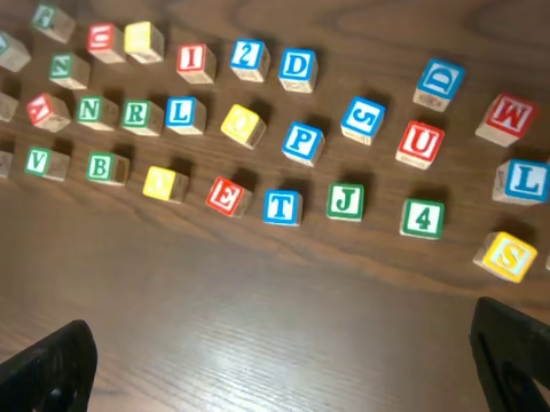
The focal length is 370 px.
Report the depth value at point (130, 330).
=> 39.4 centimetres.
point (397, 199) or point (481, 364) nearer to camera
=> Point (481, 364).
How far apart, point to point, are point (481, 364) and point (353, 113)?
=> 26.8 centimetres.
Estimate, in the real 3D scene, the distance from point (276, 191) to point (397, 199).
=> 11.1 centimetres.
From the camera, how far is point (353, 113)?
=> 33.0 centimetres.
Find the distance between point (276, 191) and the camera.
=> 34.0 centimetres.
